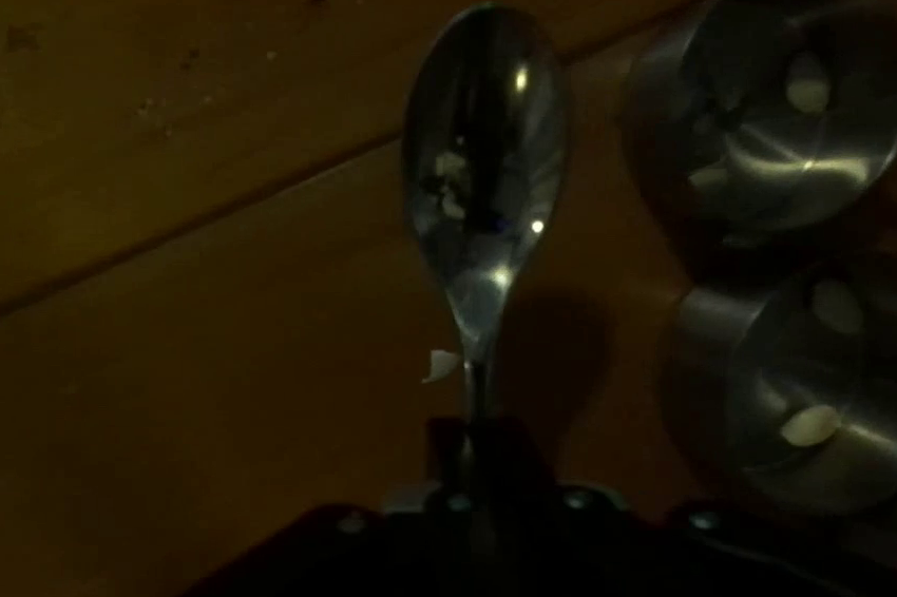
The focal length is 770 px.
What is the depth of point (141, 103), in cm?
19.1
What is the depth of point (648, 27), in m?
0.205
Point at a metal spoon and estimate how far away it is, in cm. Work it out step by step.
Location: (487, 113)
Opposite edges: (405, 204), (548, 221)
Size in pixels = sqrt((548 - 405)^2 + (221 - 204)^2) = 144 px
True size: about 2.9 cm
Depth = focal length * true size / size in pixels = 770 * 2.9 / 144 = 15.5 cm
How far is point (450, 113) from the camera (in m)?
0.158
